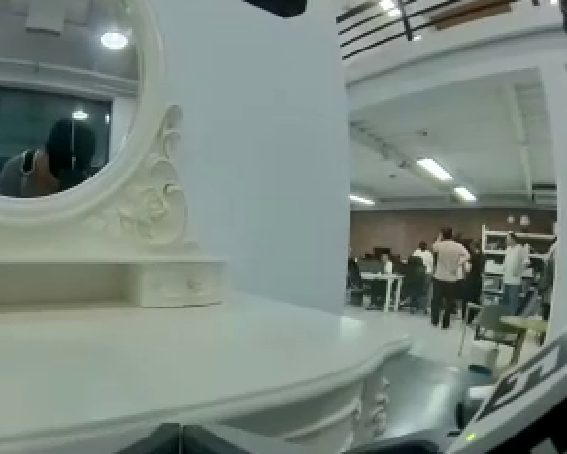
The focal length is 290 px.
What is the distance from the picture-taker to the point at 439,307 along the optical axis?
510.0 cm

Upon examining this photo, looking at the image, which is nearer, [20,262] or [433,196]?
[20,262]

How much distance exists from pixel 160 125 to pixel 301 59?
648 mm

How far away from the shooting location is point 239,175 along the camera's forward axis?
746mm

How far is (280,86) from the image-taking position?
89.7 cm

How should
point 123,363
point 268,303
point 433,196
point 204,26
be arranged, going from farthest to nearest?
point 433,196, point 204,26, point 268,303, point 123,363

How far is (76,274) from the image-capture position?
0.388 metres

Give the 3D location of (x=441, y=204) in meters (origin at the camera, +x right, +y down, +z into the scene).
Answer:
(3.219, -0.514, 6.157)

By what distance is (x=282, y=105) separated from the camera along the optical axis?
0.896 meters

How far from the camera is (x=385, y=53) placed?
317.1 centimetres

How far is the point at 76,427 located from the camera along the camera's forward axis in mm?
109

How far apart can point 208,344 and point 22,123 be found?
526 millimetres

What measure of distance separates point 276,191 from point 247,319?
0.483 m

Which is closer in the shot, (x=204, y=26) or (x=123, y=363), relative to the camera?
(x=123, y=363)

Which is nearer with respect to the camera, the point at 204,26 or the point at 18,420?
the point at 18,420

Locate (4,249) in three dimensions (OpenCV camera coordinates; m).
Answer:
(-0.442, 0.017, 0.335)

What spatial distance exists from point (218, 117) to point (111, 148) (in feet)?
0.912

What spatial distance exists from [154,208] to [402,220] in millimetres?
6494

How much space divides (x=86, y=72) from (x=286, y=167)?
0.573m

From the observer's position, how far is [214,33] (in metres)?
0.719

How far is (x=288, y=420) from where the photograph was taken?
212mm

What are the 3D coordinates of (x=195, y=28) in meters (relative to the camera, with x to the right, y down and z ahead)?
(-0.185, -0.511, 0.675)

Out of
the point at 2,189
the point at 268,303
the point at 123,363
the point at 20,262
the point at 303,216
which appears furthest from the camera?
the point at 303,216
